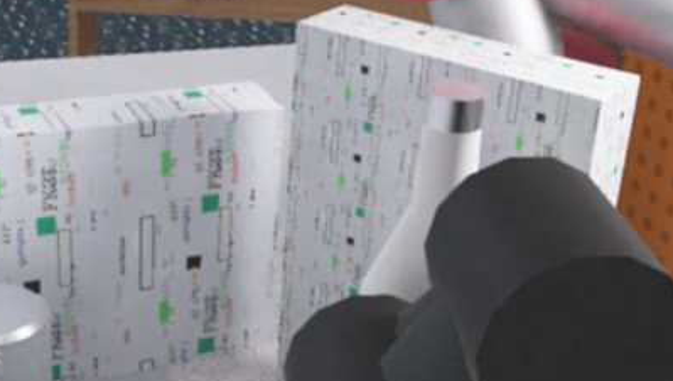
> Camera distance of point (257, 295)?
[A] 2.042 metres
[B] 0.929 metres
[B]
> Which one is deeper in the image, point (655, 240) or point (296, 253)?
[A] point (296, 253)
[B] point (655, 240)
[B]
> Give me the range from the camera to the box @ (81, 225).
[A] 0.427 metres
[B] 0.840 metres
[B]
